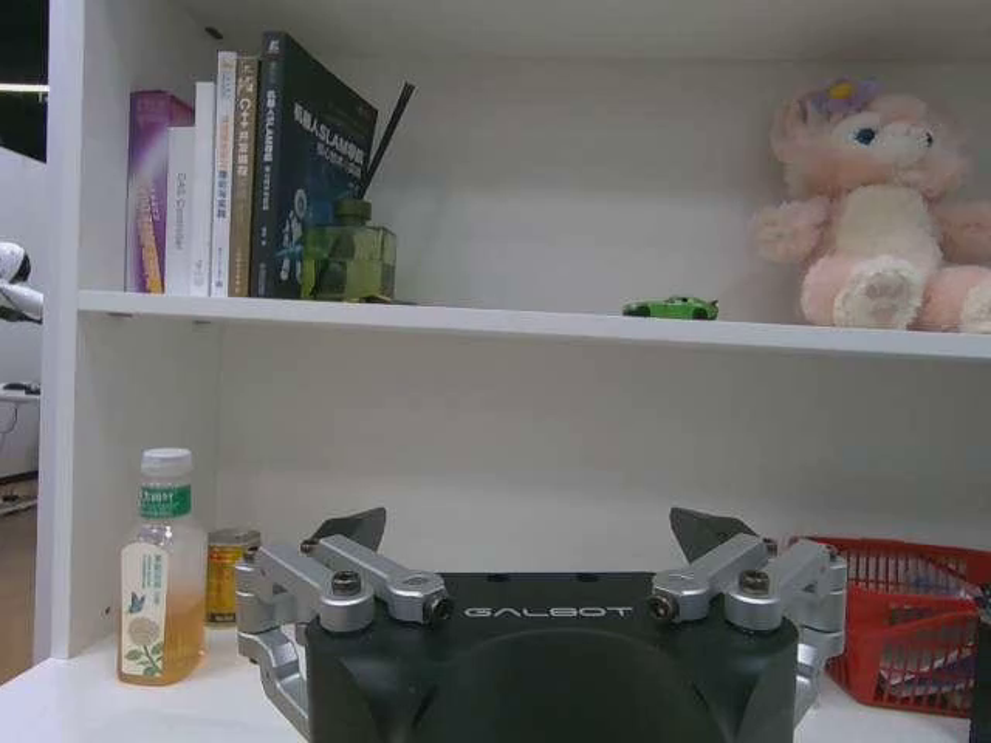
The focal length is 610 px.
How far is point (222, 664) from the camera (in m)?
0.570
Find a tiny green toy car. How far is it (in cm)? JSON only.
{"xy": [675, 308], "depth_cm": 53.3}
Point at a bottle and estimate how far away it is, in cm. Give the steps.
Pixel: (163, 558)
Edges: (160, 685), (166, 450)
Apparent size = √((166 - 160)² + (685 - 450)²) = 235 px
Actual size ≈ 20.5 cm
Distance = focal length × actual size / apparent size = 610 × 20.5 / 235 = 53.2 cm
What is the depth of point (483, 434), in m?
0.754
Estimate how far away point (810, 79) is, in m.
0.700
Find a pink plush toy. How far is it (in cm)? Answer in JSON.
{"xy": [872, 163], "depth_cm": 58.7}
